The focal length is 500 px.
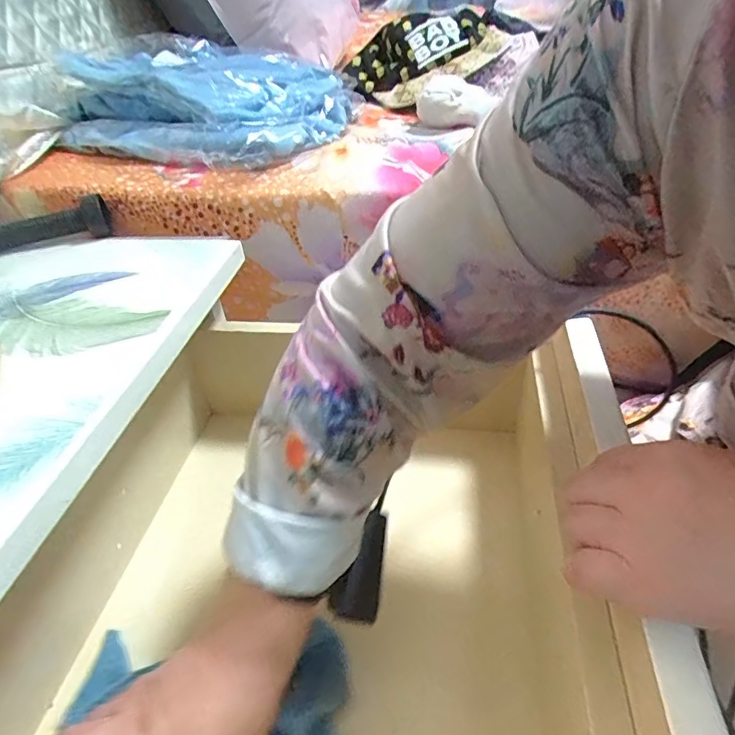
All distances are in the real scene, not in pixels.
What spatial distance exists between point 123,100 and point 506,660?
2.339ft

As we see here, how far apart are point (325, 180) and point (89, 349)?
282 mm

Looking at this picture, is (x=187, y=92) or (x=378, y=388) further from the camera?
(x=187, y=92)

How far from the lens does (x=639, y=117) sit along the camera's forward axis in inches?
7.23

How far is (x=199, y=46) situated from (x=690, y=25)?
0.782 m

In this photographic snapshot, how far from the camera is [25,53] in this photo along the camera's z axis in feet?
2.170

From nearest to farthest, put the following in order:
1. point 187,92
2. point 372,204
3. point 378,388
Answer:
point 378,388, point 372,204, point 187,92

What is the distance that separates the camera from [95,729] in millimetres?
270

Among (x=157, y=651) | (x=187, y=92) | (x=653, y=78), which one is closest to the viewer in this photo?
(x=653, y=78)

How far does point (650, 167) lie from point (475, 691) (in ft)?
1.046

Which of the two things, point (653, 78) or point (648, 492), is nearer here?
point (653, 78)

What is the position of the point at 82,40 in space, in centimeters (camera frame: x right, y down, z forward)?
(-39.7, -45.5, 70.1)

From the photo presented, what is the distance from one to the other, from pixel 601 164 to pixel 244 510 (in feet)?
0.771

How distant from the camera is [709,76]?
16.5 centimetres

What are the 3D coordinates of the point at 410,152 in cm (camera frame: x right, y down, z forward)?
(4.6, -23.1, 54.1)

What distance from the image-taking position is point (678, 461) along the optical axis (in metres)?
0.206

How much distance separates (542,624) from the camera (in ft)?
1.131

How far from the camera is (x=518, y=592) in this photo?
361 millimetres

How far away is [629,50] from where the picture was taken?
6.94 inches

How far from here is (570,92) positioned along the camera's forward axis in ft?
0.640

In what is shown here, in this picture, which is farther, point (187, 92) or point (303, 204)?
point (187, 92)

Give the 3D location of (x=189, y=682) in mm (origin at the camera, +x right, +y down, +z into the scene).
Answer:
(-99, 176, 281)

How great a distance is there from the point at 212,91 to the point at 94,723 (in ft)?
1.894
